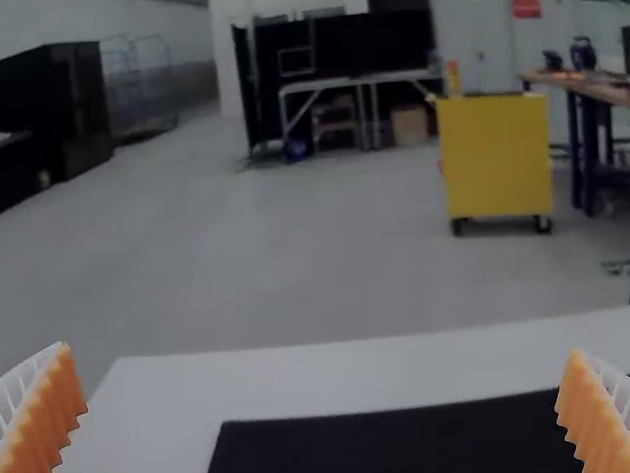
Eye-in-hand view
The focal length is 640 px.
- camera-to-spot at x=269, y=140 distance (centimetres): 706
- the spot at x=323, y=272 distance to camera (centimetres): 373
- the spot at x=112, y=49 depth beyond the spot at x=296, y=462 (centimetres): 671
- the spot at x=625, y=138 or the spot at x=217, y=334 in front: spot at x=217, y=334
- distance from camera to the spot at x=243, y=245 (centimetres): 439
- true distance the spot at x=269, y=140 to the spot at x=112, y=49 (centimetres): 252
